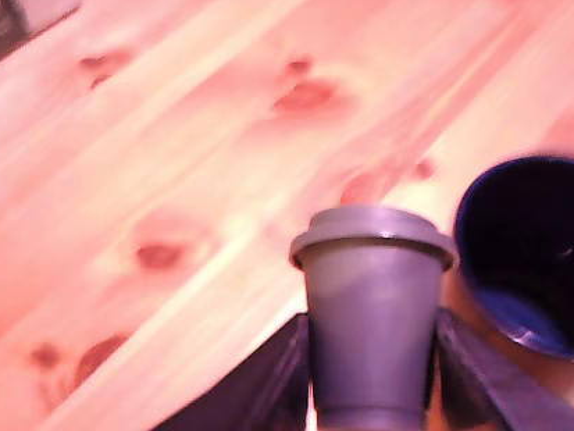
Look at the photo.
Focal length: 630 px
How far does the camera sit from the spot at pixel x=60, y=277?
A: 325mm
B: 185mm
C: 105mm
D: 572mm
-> A
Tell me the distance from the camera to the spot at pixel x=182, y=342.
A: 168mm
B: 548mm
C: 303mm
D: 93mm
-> C
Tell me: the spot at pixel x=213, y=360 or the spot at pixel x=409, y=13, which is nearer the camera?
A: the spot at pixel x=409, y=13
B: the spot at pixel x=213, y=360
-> B
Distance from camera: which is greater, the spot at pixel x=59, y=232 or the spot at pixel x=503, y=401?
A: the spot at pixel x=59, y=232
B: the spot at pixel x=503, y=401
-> A
